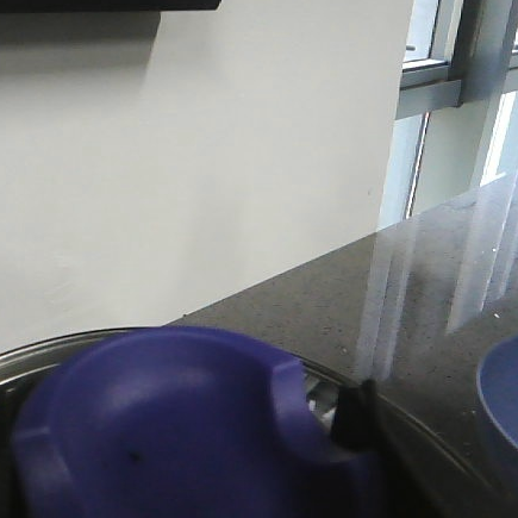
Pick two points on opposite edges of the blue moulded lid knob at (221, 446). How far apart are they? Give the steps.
Actual size ≈ 4.9 cm
Edges: (13, 446), (337, 446)
Apparent size = 337 − 13 = 324 px
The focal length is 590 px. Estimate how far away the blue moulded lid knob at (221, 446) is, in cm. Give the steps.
Distance = focal length × actual size / apparent size = 590 × 4.9 / 324 = 8.9 cm
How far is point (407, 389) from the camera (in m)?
0.503
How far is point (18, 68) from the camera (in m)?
0.400
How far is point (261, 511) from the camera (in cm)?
9.0
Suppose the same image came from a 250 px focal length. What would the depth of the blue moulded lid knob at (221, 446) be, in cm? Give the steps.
Distance = focal length × actual size / apparent size = 250 × 4.9 / 324 = 3.8 cm
